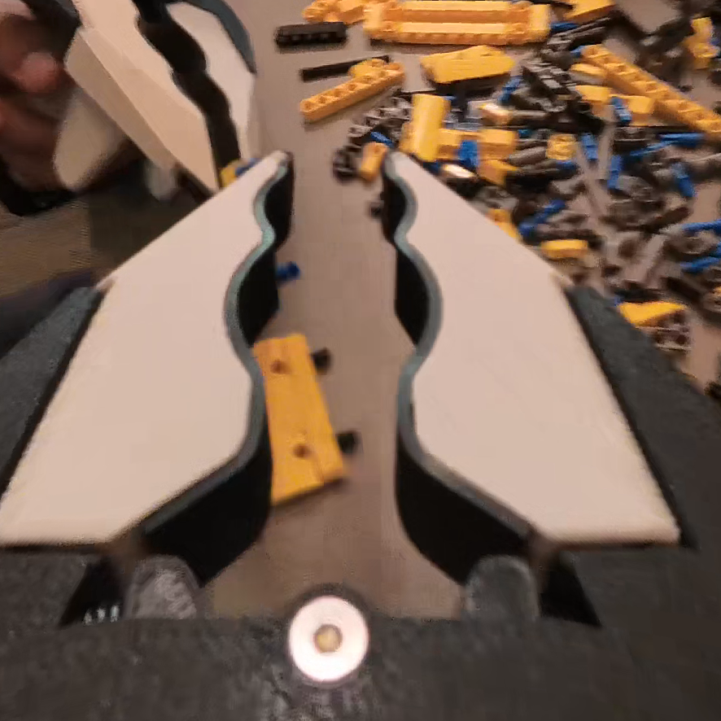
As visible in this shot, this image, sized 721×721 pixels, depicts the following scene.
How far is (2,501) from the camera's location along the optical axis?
2.76 inches

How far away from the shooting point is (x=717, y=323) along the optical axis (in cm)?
24.1

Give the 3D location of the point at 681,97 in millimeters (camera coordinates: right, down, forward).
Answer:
(138, -115, 266)

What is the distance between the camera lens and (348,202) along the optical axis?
27.7 cm

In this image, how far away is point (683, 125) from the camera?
26.9cm

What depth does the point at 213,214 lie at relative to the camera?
0.11m

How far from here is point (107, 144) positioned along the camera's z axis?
0.19 m

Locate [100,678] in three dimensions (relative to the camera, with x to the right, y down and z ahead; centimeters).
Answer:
(-2.0, 2.3, 5.5)

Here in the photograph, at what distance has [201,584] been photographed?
0.08 m

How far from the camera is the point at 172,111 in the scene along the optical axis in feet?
0.57

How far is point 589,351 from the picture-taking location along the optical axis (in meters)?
0.09
